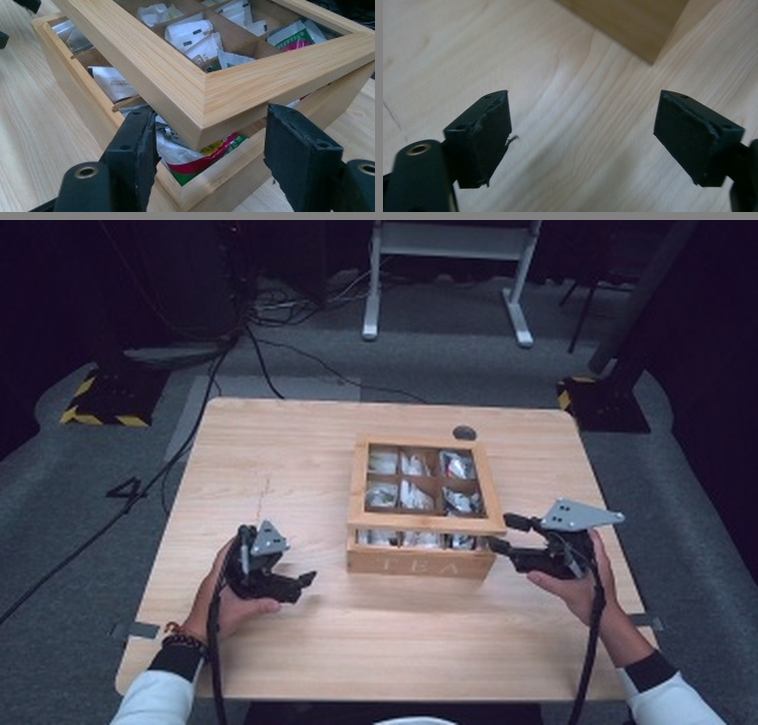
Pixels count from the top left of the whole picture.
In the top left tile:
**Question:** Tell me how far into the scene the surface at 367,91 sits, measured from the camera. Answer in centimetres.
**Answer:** About 29.7 cm.

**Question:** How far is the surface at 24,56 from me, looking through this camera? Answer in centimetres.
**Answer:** About 32.0 cm.

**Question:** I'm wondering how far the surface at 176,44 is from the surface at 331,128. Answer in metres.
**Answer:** About 0.176 m.

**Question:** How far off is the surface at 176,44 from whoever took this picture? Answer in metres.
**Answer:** About 0.237 m.

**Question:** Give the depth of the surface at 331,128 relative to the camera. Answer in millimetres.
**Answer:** About 257 mm.

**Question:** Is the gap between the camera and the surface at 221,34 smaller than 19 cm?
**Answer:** No.

